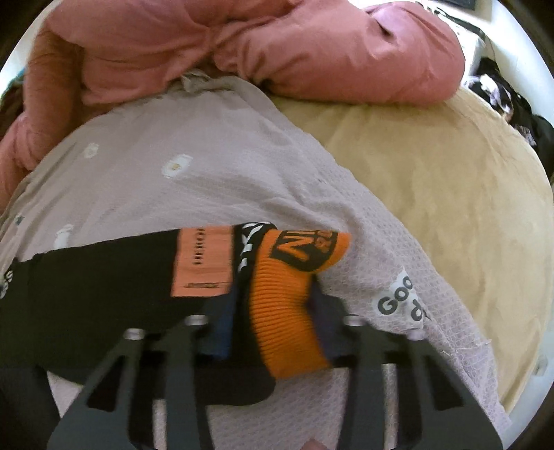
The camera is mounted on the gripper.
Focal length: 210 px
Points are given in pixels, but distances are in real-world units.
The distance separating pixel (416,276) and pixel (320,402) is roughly 10 centimeters.
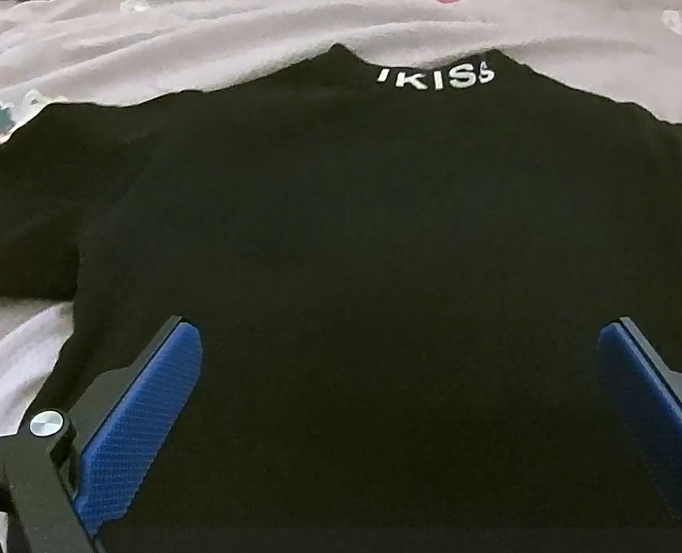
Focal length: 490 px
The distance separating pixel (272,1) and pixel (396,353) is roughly 35 centimeters.
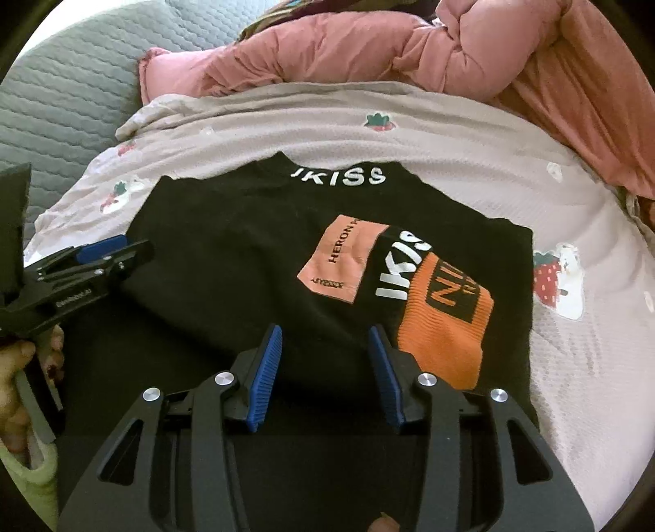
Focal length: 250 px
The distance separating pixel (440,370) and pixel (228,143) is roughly 37 centimeters.
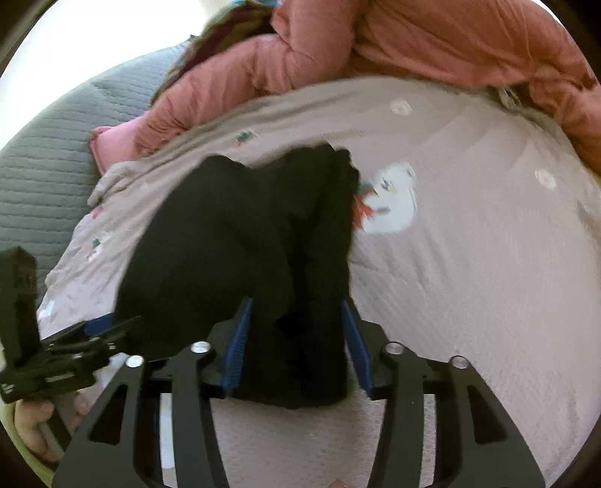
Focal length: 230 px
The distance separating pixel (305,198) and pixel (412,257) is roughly 9 centimeters.
